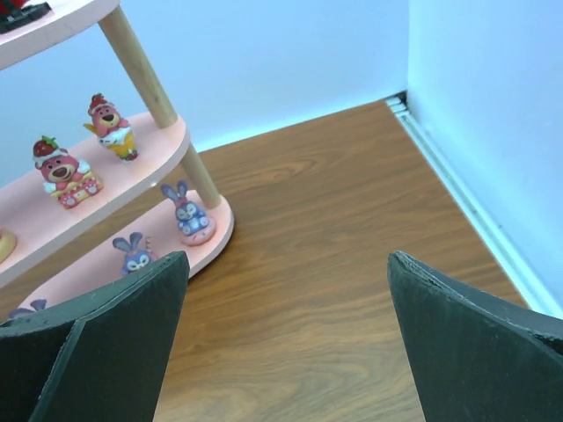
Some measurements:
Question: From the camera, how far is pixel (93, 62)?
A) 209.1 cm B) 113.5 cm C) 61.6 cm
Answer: C) 61.6 cm

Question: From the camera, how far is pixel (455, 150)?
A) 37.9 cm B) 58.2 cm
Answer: B) 58.2 cm

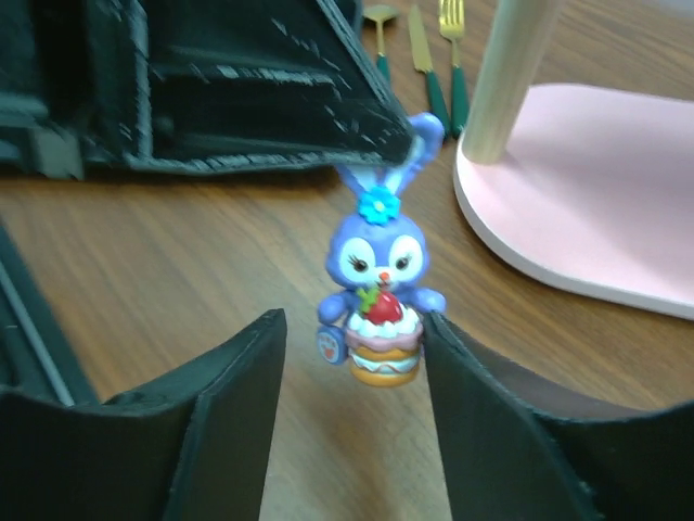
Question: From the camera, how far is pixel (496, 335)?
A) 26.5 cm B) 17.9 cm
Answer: A) 26.5 cm

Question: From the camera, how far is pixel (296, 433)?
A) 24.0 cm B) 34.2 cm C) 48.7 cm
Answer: A) 24.0 cm

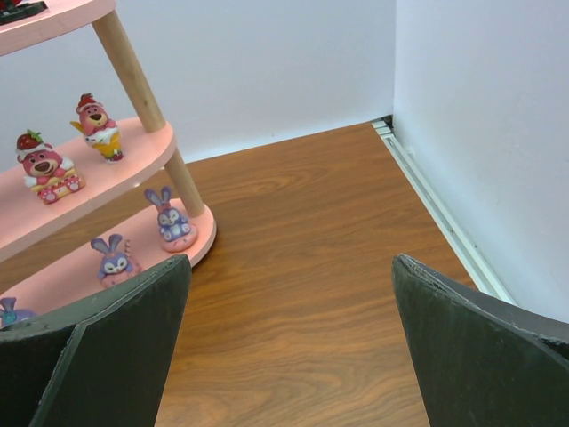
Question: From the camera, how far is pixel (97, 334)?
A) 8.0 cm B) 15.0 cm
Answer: A) 8.0 cm

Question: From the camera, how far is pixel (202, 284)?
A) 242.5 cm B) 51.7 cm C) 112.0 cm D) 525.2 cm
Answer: B) 51.7 cm

